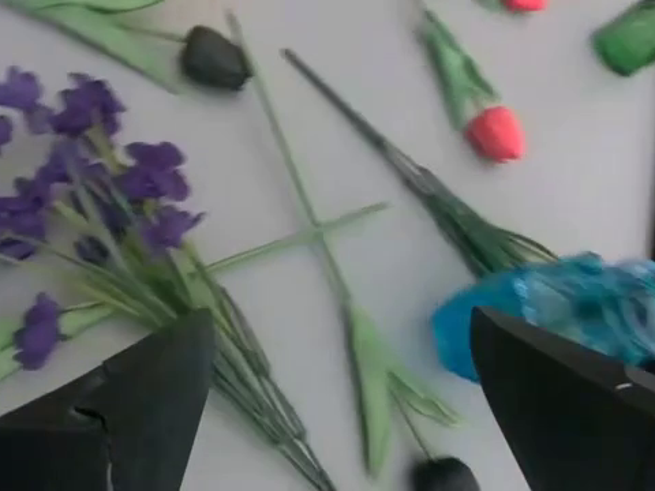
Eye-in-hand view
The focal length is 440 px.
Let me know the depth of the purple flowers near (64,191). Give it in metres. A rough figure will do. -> I'd say 0.20 metres.
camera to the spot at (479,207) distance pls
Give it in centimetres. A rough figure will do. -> 36 centimetres or so.
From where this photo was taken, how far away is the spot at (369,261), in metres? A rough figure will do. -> It's about 0.30 metres away.
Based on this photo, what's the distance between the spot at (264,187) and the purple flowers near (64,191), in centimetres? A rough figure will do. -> Close to 11 centimetres.
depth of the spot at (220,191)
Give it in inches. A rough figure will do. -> Roughly 10 inches from the viewpoint.
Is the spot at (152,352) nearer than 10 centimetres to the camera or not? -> Yes
